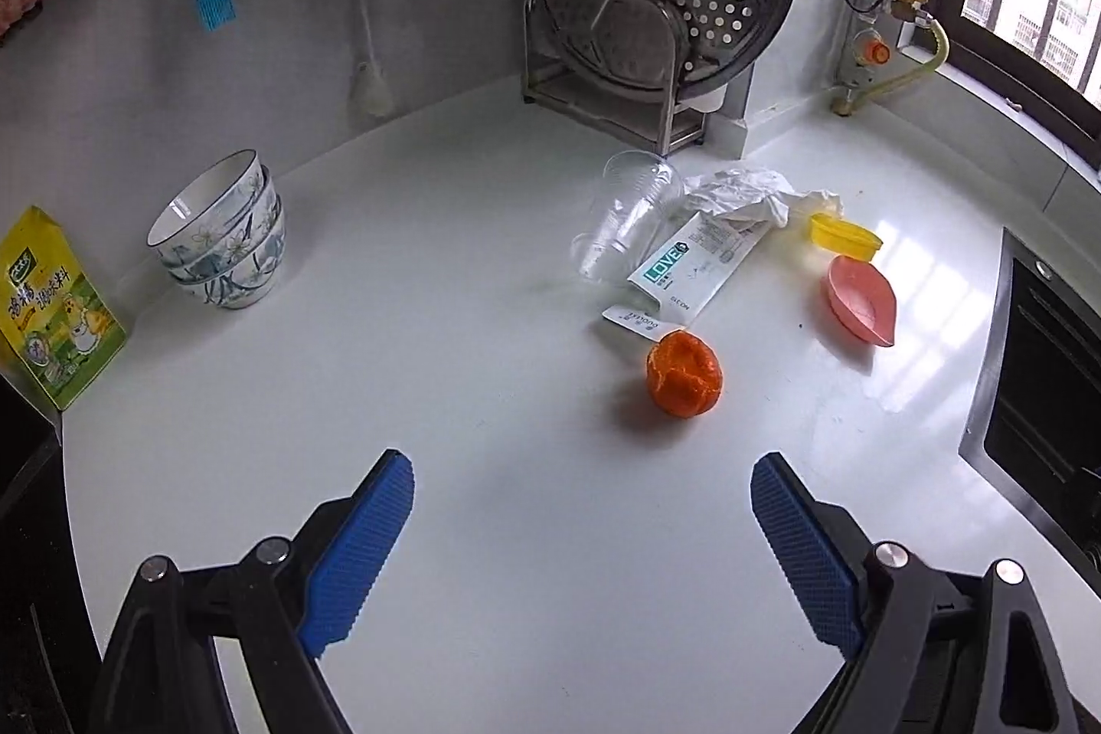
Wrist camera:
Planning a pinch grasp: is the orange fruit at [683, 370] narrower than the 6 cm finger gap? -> yep
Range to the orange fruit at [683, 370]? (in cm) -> 25.6 cm
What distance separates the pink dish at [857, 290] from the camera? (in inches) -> 13.3 in
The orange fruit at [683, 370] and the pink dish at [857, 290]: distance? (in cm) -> 19.8 cm
